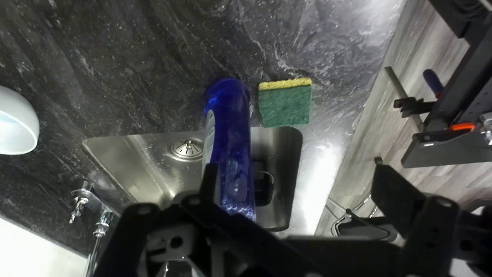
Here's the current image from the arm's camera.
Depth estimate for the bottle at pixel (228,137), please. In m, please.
About 0.316m.
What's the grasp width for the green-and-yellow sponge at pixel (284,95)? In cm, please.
About 7.1cm.
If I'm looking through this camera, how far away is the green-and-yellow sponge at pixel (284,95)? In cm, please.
About 37.8cm.
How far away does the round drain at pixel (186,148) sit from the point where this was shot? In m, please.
About 0.778m.
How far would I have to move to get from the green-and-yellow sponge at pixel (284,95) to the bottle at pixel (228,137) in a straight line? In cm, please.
About 11.1cm.
